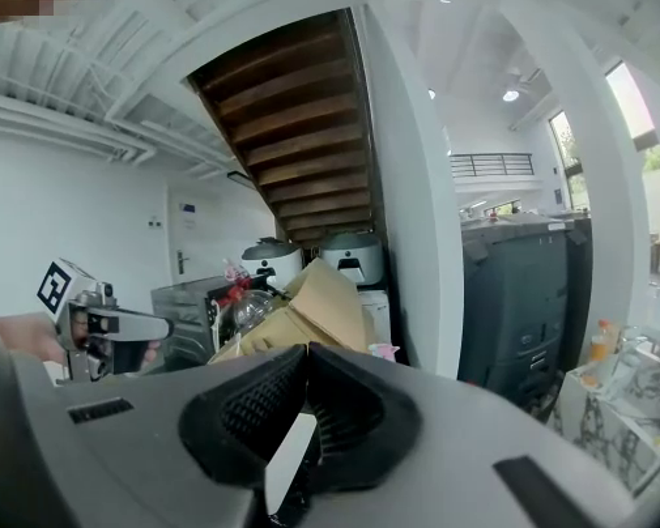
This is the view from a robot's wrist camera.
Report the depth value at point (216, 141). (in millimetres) It's 2017 mm away.
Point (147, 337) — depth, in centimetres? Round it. The camera is 18 cm from point (147, 337).
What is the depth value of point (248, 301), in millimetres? I'd estimate 926 mm.
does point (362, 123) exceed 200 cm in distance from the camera no
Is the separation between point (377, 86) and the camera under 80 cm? no
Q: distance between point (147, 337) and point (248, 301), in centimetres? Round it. The distance is about 78 cm.
